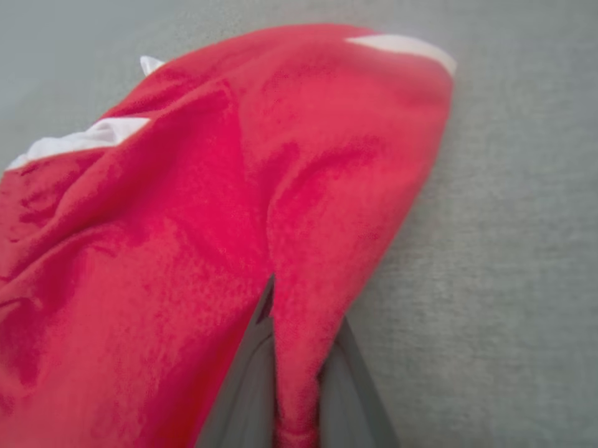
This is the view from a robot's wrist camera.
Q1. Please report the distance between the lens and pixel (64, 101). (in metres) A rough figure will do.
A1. The camera is 0.22 metres from pixel (64, 101).

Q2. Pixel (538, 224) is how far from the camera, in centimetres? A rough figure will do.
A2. 9 centimetres, roughly.

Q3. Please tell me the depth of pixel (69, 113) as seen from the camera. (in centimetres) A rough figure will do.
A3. The depth is 21 centimetres.

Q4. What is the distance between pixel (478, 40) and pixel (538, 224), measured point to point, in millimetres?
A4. They're about 79 millimetres apart.

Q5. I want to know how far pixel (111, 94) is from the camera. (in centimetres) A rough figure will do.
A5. Roughly 20 centimetres.

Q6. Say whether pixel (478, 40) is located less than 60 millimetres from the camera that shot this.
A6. No

